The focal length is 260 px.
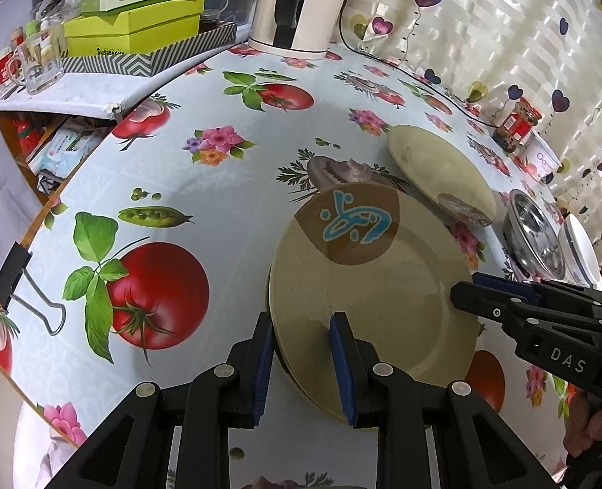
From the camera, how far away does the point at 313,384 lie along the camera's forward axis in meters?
0.108

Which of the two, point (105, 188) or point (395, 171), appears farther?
point (395, 171)

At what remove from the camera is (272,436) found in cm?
10.9

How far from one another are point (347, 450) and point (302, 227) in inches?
5.12

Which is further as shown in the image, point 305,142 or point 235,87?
point 235,87

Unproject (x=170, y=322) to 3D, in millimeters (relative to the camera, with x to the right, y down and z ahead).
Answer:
(-73, 43, 129)

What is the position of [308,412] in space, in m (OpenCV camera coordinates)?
(0.004, 0.090, 0.120)

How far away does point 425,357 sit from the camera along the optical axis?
142 millimetres

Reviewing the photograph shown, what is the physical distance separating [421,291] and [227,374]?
5.33 inches

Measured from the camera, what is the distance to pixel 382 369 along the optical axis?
2.96 inches

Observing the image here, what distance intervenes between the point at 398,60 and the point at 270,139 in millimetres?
505

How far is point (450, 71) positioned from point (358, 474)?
2.380 feet

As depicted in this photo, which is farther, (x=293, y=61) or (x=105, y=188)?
(x=293, y=61)

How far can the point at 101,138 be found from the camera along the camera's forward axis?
0.459 meters

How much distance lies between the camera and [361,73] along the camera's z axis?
38.7 cm

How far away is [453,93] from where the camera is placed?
0.499 m

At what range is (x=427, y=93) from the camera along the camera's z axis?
17.50 inches
